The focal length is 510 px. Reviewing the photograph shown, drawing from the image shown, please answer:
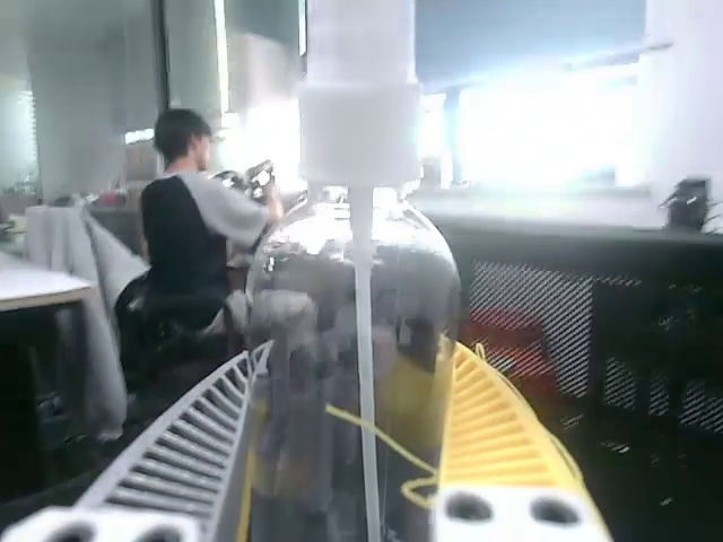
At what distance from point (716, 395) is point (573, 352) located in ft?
0.309

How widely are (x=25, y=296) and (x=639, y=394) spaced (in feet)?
3.948

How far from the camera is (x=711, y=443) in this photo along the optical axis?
362 millimetres

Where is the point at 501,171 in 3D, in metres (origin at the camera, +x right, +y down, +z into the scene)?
(0.653, -0.403, 2.204)

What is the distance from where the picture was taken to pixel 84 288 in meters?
1.274

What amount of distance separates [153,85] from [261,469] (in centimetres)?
321.3

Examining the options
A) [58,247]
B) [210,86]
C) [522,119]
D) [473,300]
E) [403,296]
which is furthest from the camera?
[210,86]

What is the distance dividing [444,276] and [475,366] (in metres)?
0.024

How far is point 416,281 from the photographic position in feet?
0.306

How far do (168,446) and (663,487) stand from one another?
415 mm

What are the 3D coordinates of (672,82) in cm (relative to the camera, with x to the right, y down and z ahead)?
(103.4, -58.1, 164.1)

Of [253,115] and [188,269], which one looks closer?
[188,269]

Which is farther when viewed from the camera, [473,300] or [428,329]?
[473,300]

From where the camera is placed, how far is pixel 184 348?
1747 mm

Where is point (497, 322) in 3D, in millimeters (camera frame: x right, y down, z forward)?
(127, 49, 438)

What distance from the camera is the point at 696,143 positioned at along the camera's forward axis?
1590 millimetres

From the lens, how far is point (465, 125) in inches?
88.41

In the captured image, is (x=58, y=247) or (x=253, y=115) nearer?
(x=58, y=247)

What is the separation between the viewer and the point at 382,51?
8.7cm

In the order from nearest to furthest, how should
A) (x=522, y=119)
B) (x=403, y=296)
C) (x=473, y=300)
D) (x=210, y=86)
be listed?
(x=403, y=296)
(x=473, y=300)
(x=522, y=119)
(x=210, y=86)

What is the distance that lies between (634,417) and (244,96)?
2.938 m

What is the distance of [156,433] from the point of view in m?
0.090

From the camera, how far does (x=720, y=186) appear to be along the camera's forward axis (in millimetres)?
1519
